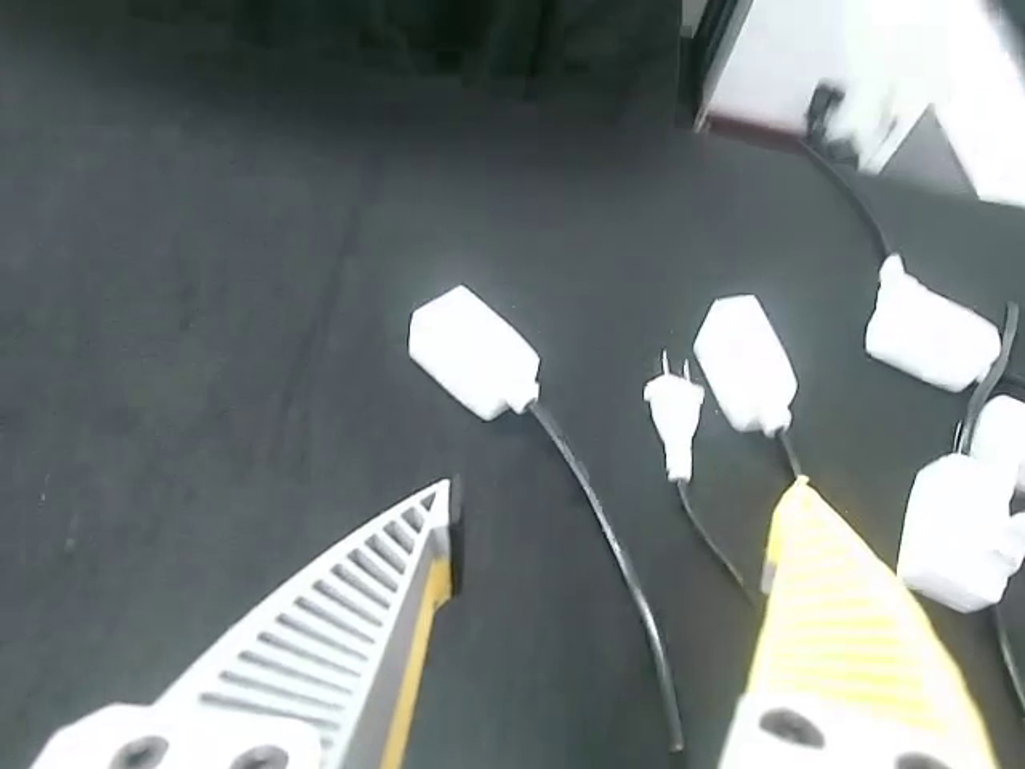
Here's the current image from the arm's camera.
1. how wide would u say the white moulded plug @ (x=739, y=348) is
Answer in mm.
33 millimeters.
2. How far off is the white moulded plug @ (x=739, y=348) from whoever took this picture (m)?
0.30 meters.
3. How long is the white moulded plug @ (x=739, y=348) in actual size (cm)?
6 centimeters.
